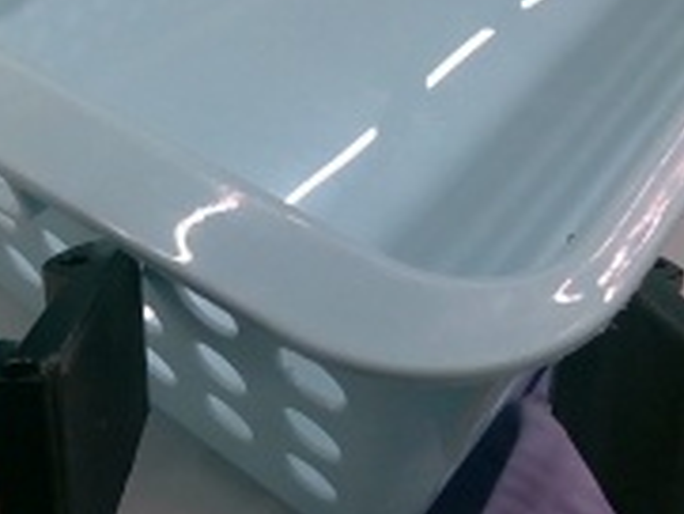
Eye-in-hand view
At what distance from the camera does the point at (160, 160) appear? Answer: The point at (160, 160) sits about 9.0 cm away.
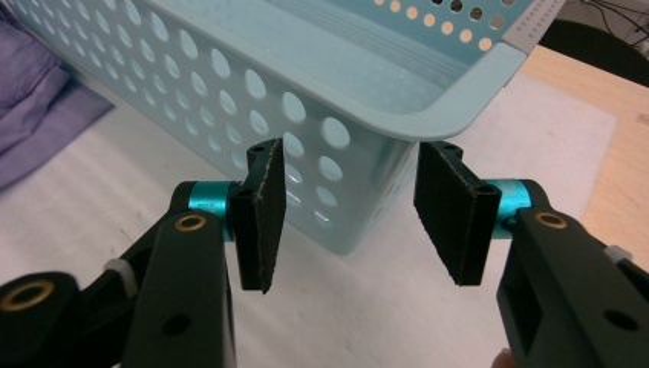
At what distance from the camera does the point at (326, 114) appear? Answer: The point at (326, 114) sits about 9.5 cm away.
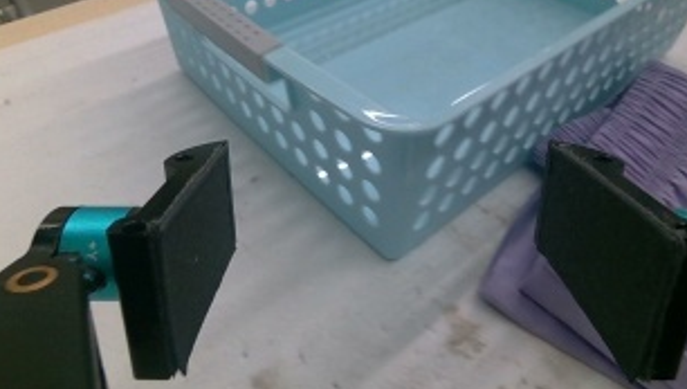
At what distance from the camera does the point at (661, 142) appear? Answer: The point at (661, 142) sits about 22.7 cm away.
